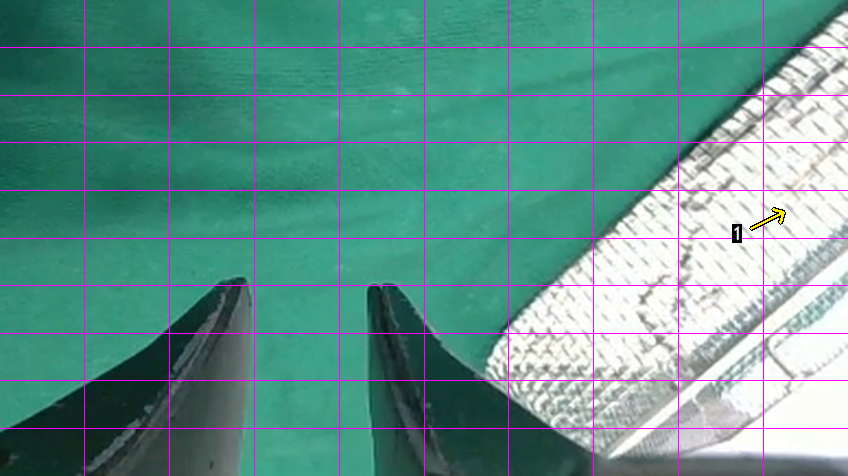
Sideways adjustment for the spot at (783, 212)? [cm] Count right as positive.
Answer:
16.1
